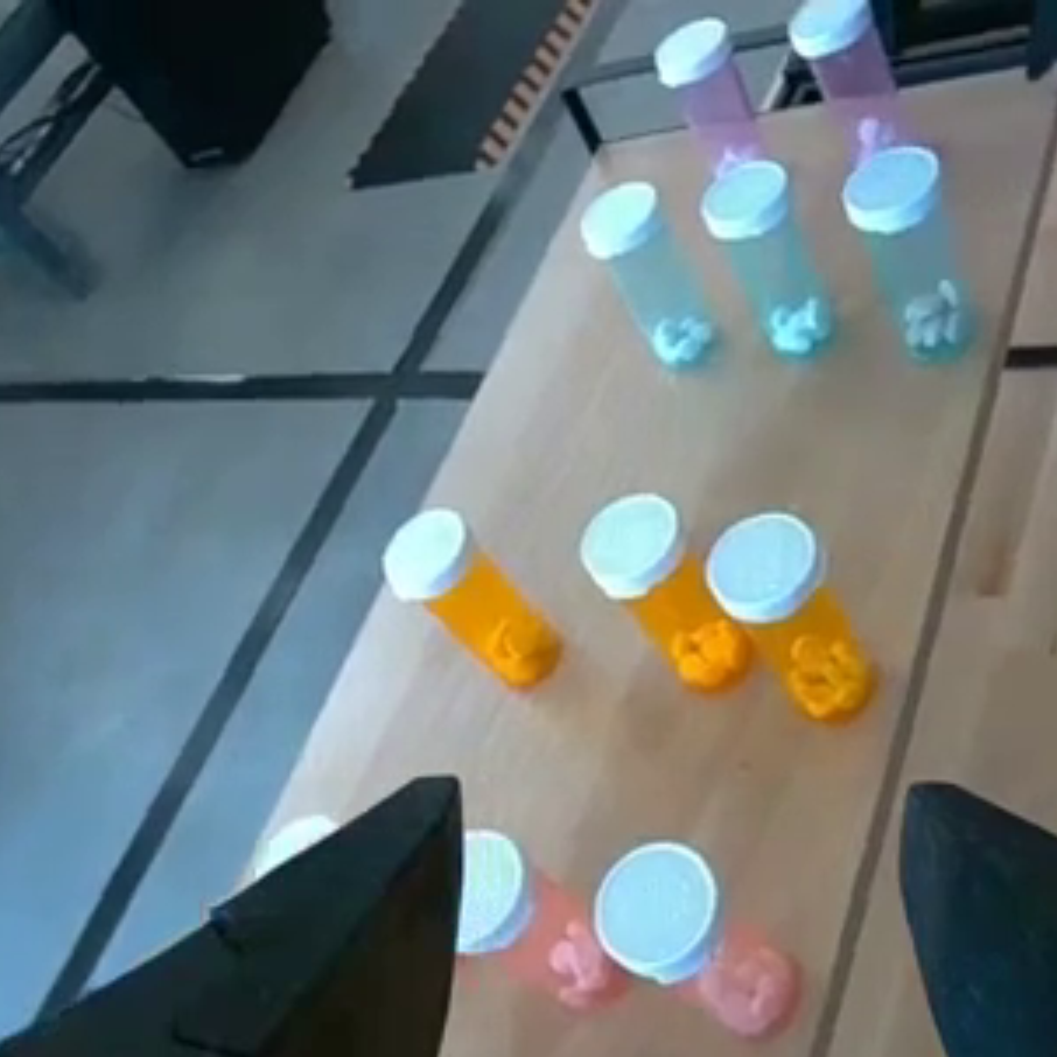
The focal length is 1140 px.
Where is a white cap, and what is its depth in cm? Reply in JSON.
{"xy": [656, 922], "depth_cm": 22.7}
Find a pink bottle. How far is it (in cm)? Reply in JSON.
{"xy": [698, 68], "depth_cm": 39.5}
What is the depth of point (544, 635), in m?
0.351
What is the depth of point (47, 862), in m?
2.018
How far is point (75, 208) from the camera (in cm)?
361.0
